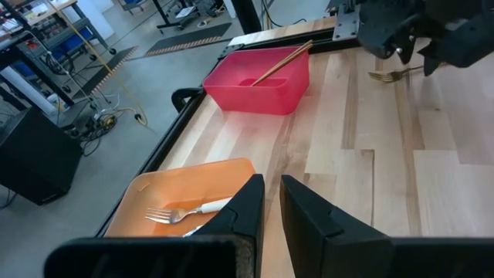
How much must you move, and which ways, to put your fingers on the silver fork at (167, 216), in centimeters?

left by 13.0 / down by 17.1 / forward by 20.6

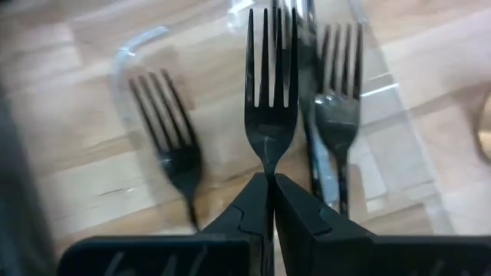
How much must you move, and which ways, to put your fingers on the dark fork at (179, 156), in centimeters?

left by 4.7 / up by 0.0 / forward by 2.8

